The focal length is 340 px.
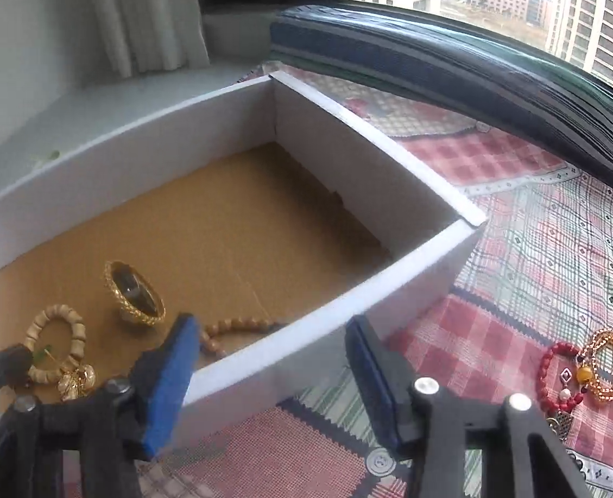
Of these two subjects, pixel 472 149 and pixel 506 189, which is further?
pixel 472 149

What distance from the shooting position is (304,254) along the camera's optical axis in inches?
12.89

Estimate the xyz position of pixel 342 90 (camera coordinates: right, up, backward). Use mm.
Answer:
(67, 270, -530)

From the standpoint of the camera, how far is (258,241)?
0.339 metres

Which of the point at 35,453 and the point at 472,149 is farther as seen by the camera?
the point at 472,149

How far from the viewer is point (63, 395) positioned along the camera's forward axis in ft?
0.718

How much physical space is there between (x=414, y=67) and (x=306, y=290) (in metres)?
0.434

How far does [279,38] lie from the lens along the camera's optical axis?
1.947 feet

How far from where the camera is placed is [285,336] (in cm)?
17.4

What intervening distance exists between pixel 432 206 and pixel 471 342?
12.6 centimetres

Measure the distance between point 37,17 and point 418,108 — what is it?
94.0cm

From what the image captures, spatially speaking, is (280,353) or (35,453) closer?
(35,453)

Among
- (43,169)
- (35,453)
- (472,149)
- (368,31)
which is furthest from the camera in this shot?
(368,31)

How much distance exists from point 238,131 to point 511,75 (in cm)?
43.4

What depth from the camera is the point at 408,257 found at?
0.205 metres

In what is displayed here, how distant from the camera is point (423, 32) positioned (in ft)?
1.528

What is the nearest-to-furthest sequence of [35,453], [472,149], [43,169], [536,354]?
[35,453] < [536,354] < [43,169] < [472,149]

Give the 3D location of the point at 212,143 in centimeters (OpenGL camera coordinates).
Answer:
(-11.7, 13.2, -39.2)

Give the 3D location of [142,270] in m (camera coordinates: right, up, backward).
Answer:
(-0.168, -0.024, -0.316)

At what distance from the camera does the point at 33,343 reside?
0.252m

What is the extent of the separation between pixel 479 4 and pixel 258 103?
0.505 meters

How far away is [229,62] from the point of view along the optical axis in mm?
682

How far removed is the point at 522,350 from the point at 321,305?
0.200 metres
